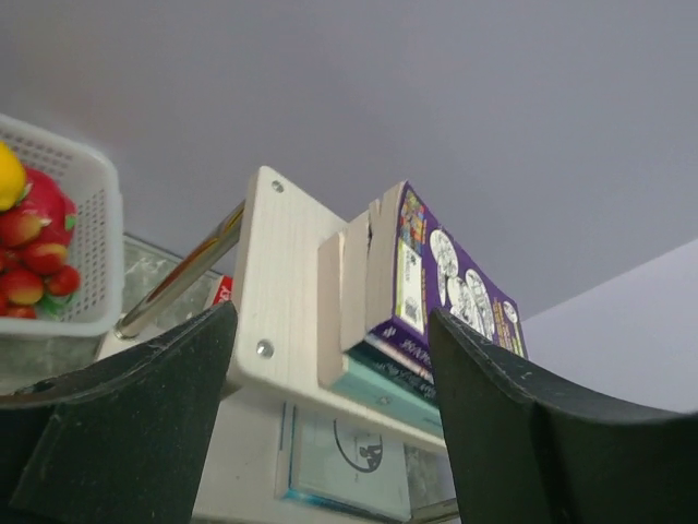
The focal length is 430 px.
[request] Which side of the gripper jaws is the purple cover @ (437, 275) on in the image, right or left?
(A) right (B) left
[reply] A
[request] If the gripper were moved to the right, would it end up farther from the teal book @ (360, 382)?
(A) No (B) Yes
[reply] A
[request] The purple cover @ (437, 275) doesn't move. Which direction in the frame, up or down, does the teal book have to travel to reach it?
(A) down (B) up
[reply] B
